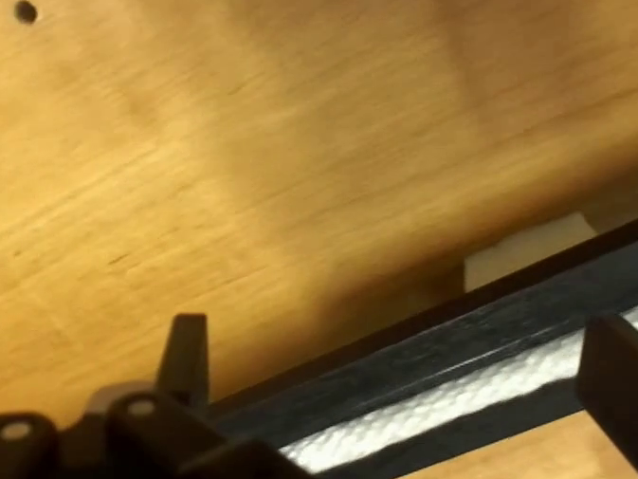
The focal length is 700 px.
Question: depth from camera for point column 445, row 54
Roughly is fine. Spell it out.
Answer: Two hundred seventy-eight millimetres.

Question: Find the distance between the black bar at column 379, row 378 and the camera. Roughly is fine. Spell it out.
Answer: Two hundred eighty-two millimetres.

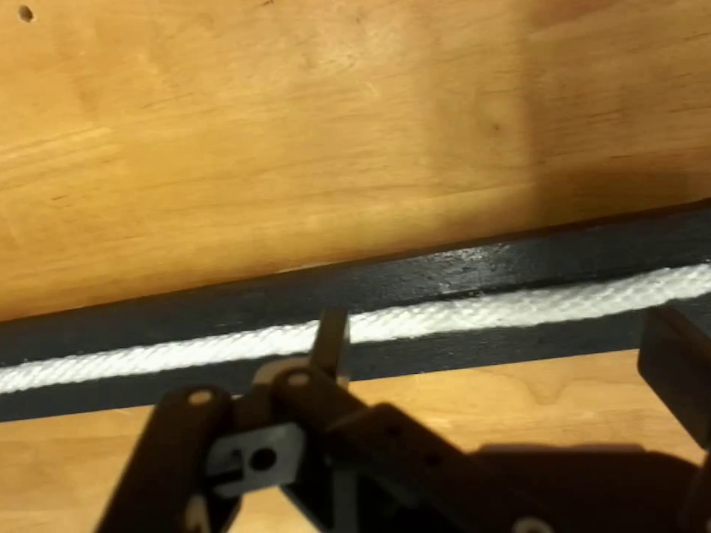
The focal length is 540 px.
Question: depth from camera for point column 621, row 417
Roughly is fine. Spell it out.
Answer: Three hundred thirty-four millimetres.

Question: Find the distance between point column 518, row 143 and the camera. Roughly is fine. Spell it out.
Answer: Two hundred ninety-one millimetres.

